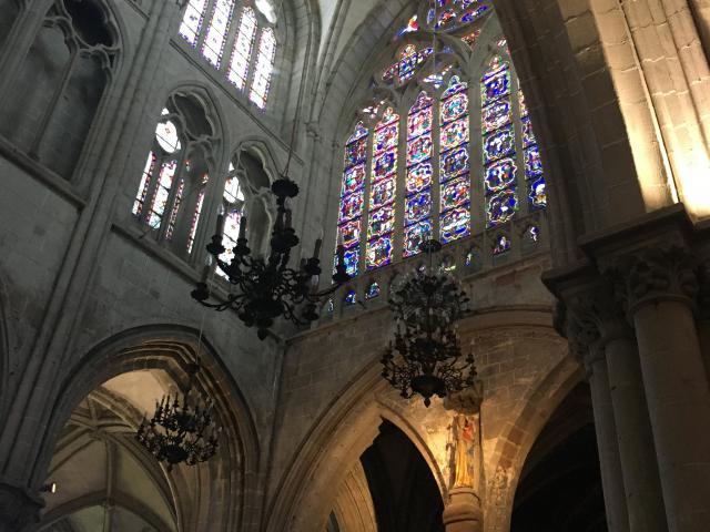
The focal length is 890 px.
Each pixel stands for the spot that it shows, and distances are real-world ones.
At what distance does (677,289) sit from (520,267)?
620 cm

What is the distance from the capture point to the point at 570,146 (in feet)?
20.1

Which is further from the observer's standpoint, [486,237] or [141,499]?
[141,499]

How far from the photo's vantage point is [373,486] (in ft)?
47.2

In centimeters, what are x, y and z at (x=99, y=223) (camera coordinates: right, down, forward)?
(-316, -53, 1101)

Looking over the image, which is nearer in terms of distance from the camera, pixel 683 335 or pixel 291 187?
pixel 683 335

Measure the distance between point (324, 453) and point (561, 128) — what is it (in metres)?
6.90

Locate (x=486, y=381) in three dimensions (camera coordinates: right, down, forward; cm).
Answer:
(163, 144, 1104)

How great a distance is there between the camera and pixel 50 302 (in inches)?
397

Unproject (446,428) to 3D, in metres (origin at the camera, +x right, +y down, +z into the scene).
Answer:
(1.14, 2.02, 11.05)

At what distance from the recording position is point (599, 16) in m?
6.04

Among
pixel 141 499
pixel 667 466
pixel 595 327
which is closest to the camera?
pixel 667 466

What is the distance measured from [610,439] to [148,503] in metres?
13.4

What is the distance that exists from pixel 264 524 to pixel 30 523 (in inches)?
132

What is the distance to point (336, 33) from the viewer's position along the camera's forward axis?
1678 cm

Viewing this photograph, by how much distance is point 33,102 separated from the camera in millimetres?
11508

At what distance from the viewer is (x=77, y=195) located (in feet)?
35.9

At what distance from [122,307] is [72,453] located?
22.0 feet

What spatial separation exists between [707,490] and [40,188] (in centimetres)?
860

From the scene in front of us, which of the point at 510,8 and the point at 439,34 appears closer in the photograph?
the point at 510,8

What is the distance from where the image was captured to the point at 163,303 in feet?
38.3

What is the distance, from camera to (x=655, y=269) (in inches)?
196

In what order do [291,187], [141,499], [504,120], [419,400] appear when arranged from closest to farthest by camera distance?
[291,187] < [419,400] < [504,120] < [141,499]
